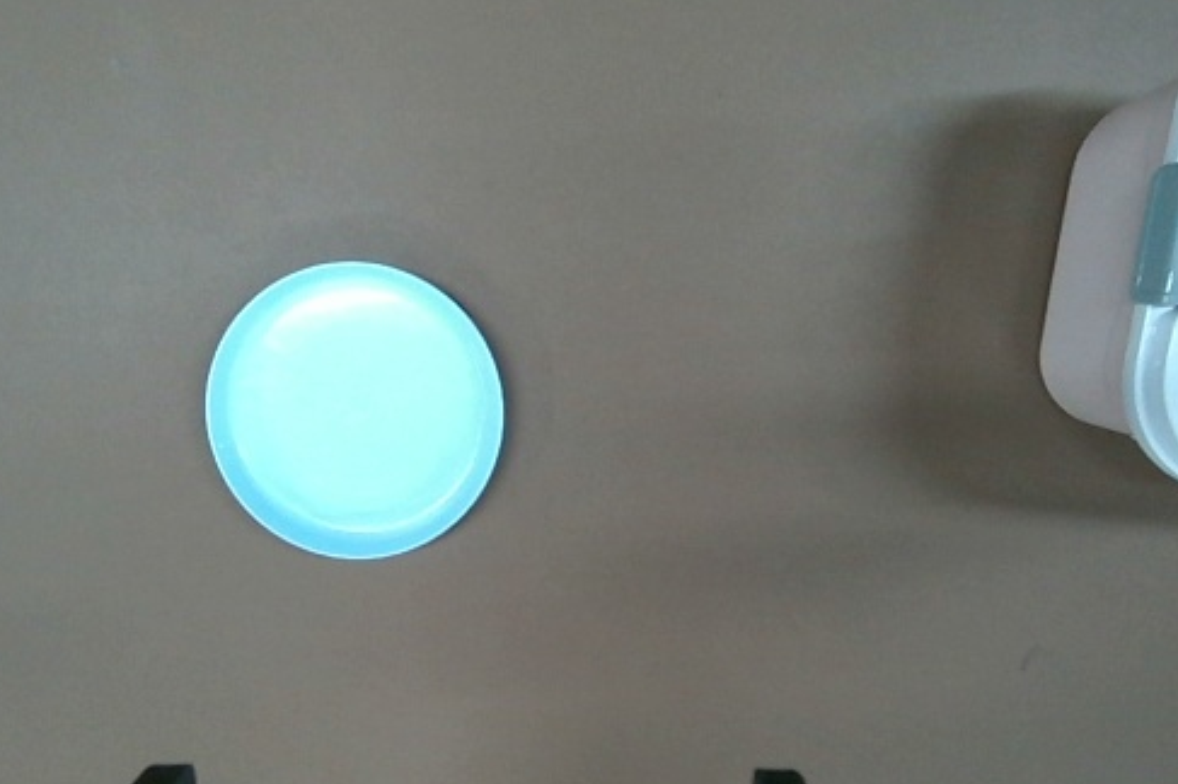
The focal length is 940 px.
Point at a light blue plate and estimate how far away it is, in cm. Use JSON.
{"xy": [356, 395], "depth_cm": 59.7}
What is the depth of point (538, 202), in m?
0.58
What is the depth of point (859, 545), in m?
0.62
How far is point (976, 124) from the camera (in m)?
0.57
